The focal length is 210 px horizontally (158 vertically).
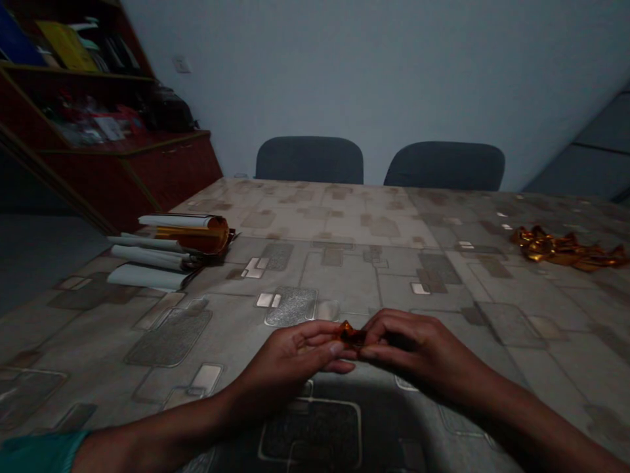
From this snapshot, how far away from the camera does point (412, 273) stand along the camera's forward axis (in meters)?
0.360

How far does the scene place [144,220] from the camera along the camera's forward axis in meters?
0.389

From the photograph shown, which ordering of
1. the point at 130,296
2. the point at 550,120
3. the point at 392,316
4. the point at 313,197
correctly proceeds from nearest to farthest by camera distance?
the point at 392,316
the point at 130,296
the point at 313,197
the point at 550,120

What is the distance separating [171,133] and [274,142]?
50.81 inches

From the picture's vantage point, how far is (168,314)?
0.297 metres

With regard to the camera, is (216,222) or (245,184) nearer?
(216,222)

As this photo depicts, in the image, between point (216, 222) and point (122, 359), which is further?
point (216, 222)

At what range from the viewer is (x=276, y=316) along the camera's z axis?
291 millimetres

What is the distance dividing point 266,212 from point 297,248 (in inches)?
7.43

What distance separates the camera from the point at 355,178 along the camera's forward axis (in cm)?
75.1

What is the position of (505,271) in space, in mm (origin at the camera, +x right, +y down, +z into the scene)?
(348, 86, 363)

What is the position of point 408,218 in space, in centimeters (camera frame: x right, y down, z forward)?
(24.3, -6.4, 52.3)

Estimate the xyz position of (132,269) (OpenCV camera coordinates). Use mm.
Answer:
(-302, 71, 359)

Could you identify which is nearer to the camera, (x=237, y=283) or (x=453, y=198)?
(x=237, y=283)

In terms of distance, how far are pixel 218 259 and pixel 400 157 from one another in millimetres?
732

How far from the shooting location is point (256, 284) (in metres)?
0.341

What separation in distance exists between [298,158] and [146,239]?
0.581 m

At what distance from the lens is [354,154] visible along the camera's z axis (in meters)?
0.718

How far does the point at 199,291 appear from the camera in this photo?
0.329 meters

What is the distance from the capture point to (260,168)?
2.524ft

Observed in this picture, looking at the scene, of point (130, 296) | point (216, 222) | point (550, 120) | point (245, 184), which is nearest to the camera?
point (130, 296)

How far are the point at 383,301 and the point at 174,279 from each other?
1.088 ft

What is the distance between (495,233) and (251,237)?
559 mm
